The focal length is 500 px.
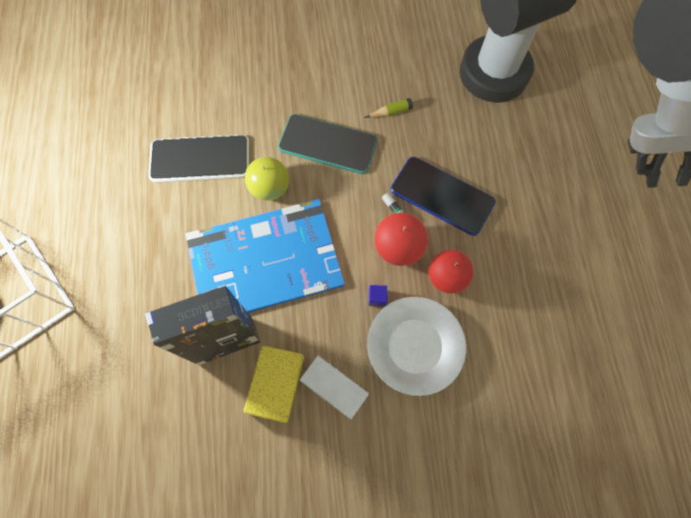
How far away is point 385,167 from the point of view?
82.6 cm

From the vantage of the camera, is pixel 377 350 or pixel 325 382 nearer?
pixel 325 382

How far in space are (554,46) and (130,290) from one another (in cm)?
83.3

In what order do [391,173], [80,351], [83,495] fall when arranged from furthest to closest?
[391,173] > [80,351] > [83,495]

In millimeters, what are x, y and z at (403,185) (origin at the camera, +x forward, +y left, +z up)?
(807, -93, 118)

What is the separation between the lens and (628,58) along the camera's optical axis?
89.8 centimetres

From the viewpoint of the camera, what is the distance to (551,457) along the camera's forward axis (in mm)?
684

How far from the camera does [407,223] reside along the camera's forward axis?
0.72m

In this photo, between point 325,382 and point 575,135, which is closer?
point 325,382

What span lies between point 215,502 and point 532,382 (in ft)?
1.52

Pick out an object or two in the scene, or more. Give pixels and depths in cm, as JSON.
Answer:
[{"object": "phone", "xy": [199, 158], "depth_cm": 82.2}, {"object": "block", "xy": [334, 387], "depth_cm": 66.7}]

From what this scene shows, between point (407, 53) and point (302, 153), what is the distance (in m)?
0.28

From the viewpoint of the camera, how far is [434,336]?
0.73 m

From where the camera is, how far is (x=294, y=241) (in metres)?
0.77

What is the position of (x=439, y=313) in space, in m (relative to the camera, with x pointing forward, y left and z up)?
(0.734, -0.136, -0.080)

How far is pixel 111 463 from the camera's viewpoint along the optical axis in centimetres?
68.0

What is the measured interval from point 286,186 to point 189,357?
0.956 feet

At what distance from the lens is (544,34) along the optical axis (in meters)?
0.92
